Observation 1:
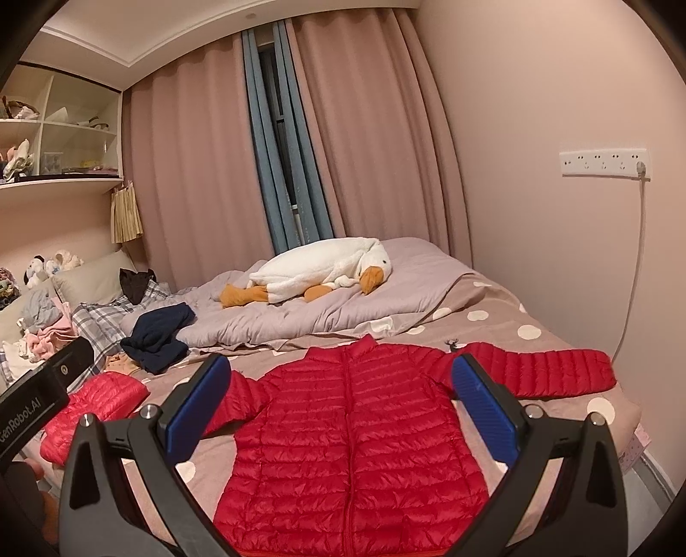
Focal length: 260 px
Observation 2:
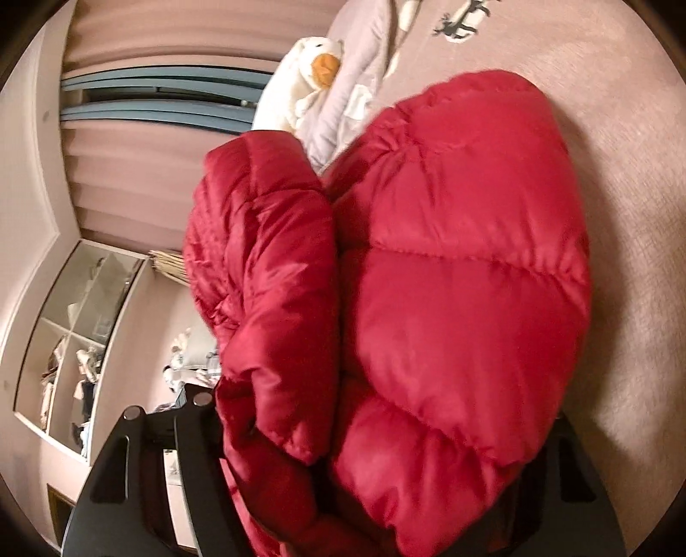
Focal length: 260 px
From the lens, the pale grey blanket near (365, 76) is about 0.36m away.
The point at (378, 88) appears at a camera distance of 0.33m.
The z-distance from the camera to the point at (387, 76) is 0.30m.
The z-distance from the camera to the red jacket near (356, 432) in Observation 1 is 0.39m.
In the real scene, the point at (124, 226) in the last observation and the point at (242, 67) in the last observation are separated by 1.49m, point to point.
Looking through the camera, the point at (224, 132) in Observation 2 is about 1.15m away.
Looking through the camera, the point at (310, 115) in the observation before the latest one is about 1.34m away.
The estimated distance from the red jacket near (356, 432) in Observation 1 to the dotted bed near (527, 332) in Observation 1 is 0.49m.
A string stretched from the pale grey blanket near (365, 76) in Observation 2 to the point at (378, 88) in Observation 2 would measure 0.06m.
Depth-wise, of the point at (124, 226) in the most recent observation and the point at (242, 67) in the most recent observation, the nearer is the point at (242, 67) in the most recent observation.
